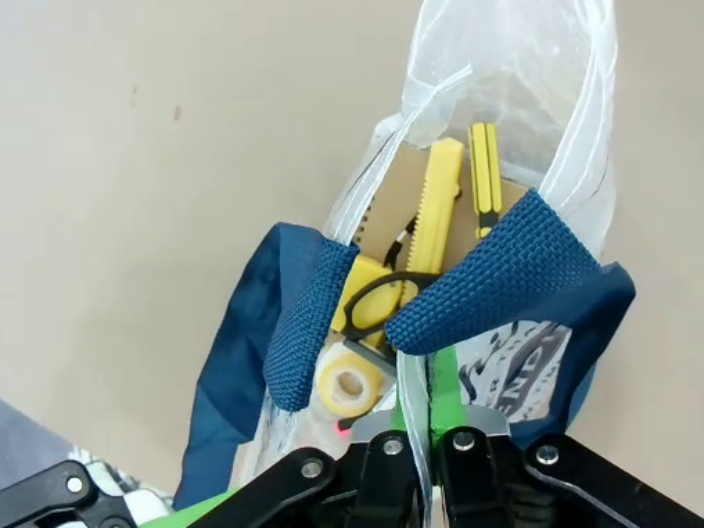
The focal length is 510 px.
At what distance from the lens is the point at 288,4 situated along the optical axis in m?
0.423

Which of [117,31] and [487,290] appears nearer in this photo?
[487,290]

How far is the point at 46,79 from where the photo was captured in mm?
540

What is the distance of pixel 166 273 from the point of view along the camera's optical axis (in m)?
0.491

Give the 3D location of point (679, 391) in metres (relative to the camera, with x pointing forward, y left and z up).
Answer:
(0.331, -0.257, -0.100)

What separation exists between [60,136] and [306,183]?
0.346m

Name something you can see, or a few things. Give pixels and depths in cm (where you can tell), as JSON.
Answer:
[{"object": "navy handle", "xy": [488, 270], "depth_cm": 11.5}, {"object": "yellowish tape roll", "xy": [345, 387]}]

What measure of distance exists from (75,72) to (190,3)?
182 mm

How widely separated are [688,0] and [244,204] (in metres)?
0.424

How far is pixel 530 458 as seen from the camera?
9.8 centimetres

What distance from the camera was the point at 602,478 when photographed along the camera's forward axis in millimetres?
88

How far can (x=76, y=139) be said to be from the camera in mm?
525

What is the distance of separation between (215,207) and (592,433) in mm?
388

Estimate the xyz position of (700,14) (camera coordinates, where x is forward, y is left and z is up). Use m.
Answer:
(0.296, -0.273, 0.199)

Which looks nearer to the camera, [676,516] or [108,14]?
[676,516]

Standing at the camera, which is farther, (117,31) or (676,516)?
(117,31)

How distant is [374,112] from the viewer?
15.90 inches

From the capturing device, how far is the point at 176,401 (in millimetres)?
503
